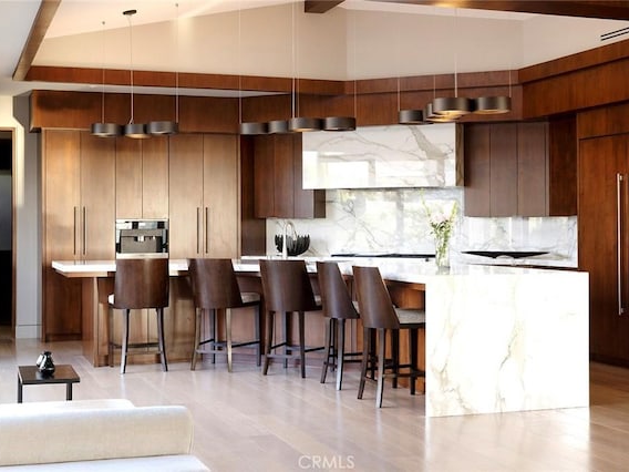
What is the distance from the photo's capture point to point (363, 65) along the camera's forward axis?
33.4 feet

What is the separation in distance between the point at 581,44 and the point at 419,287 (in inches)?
135

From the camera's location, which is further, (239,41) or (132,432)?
(239,41)

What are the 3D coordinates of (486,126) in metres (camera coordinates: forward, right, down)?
(9.95, 1.77, -1.12)

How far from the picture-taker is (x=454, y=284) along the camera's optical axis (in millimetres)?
6058

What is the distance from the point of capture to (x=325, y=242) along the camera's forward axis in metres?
10.9

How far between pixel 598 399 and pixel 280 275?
2.52 meters

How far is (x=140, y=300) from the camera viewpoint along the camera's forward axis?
305 inches

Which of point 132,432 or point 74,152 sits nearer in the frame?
point 132,432

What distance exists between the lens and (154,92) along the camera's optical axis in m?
10.1

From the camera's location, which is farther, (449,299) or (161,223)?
(161,223)

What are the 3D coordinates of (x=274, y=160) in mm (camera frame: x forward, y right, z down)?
(10749, -448, -842)

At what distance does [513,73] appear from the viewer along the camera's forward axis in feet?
31.3

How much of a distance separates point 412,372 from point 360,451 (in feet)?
5.01

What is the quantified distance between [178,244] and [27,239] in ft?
5.40

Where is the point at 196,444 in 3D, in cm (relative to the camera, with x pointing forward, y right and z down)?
(516, -63, 111)

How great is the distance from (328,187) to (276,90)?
1.19 meters

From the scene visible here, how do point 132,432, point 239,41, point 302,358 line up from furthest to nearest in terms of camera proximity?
point 239,41 → point 302,358 → point 132,432

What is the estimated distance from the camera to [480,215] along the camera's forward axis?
33.1 feet

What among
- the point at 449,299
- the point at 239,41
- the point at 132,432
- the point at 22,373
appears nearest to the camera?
the point at 132,432

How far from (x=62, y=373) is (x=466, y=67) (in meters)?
6.03

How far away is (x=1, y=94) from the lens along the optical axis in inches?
407

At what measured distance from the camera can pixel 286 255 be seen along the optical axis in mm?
9491
